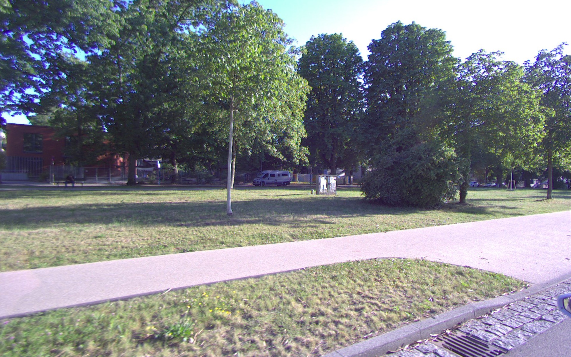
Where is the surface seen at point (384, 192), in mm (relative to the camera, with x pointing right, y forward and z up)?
(4153, 12609, -501)

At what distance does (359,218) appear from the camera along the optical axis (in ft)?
28.9

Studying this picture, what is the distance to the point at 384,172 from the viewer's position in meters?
13.2

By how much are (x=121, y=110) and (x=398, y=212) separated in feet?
67.9

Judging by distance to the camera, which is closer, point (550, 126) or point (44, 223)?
point (44, 223)

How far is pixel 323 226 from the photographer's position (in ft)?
25.0

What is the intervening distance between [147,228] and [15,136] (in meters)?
53.7

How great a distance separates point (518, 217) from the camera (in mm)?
10801

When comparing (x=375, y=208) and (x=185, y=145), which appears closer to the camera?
(x=375, y=208)

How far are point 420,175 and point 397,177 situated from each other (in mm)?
1214

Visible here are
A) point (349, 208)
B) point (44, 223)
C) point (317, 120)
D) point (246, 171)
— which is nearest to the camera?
point (44, 223)

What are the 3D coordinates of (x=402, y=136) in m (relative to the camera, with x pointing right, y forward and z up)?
(5.50, 14.06, 2.03)

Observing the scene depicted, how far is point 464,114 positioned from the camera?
45.9 ft

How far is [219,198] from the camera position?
13814mm

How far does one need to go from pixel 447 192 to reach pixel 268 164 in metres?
43.3

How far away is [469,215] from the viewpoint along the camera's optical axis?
1091 cm

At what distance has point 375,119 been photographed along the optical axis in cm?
3396

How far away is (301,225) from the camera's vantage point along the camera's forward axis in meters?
7.65

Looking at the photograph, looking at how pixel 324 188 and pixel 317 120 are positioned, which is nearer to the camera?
pixel 324 188

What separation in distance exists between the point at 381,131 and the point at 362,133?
2298 millimetres

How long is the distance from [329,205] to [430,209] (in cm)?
400

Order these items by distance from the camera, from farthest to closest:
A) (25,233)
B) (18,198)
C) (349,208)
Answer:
(18,198) → (349,208) → (25,233)

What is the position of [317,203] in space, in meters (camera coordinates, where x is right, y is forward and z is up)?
(1.24, 12.21, -0.93)
